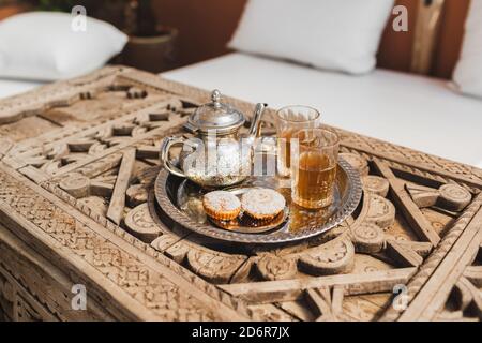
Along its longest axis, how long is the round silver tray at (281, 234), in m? 0.280 metres, roughly.
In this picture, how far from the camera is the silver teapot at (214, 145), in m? That's 1.154 metres.
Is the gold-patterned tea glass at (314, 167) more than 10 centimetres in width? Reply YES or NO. NO
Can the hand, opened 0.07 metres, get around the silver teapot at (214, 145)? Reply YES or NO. NO
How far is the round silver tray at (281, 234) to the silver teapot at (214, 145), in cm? About 17.3 centimetres apart.
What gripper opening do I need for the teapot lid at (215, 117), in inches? Approximately 3.1 inches.
